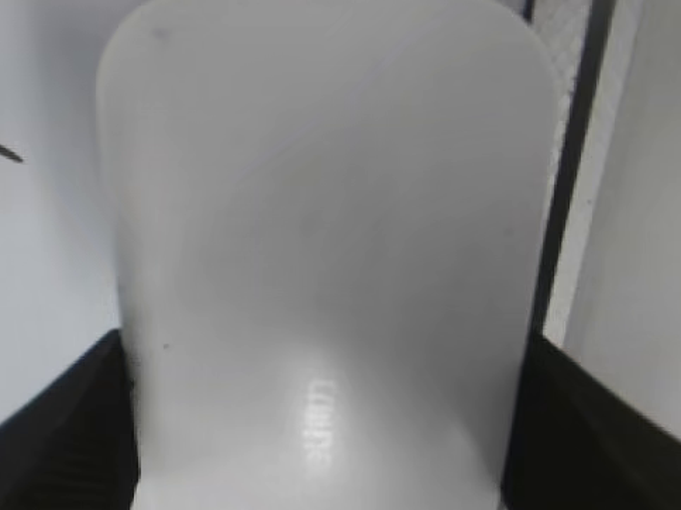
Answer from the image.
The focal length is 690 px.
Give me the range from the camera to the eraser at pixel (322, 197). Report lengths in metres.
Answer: 0.098
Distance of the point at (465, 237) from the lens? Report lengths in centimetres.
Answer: 10.1
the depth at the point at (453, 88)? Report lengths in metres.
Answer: 0.093
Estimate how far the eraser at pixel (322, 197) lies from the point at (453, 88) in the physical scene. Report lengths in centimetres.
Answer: 2.3
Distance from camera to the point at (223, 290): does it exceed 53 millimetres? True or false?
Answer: True.
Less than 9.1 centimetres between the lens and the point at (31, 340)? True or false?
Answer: False.
